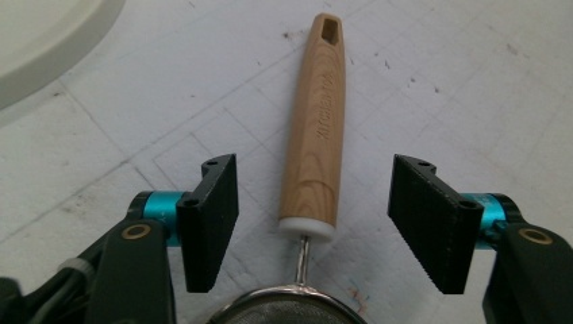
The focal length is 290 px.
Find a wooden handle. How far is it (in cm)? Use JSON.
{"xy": [311, 178], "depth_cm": 10.7}
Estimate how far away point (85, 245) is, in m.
0.10
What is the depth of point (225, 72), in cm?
14.8
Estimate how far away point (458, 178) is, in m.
0.14
